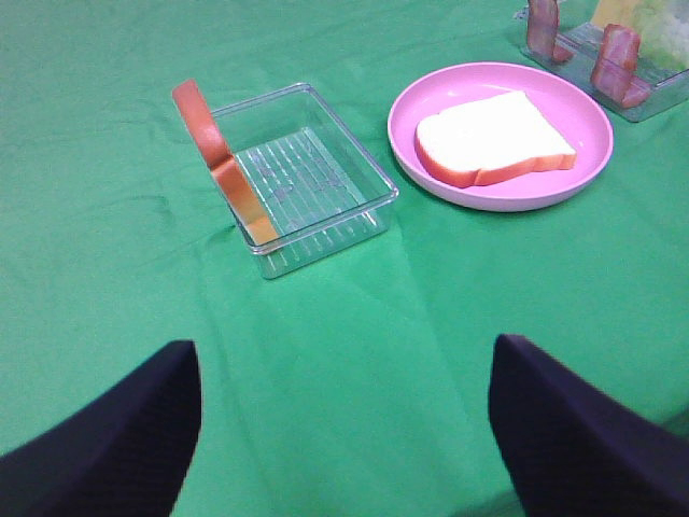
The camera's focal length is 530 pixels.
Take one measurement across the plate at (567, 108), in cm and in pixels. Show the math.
Actual span ≈ 20.7 cm
Edges: (389, 136), (613, 136)
Apparent span = 613 − 389 = 224 px
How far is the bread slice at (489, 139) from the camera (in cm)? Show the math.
Actual span ≈ 13.2 cm
Edges: (418, 154), (553, 127)
Apparent span = √((553 − 418)² + (154 − 127)²) = 138 px
Depth = focal length × actual span / apparent span = 530 × 13.2 / 138 = 50.7 cm
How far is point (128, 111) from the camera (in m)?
0.617
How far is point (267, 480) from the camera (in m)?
0.340
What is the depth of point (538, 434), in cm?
9.6
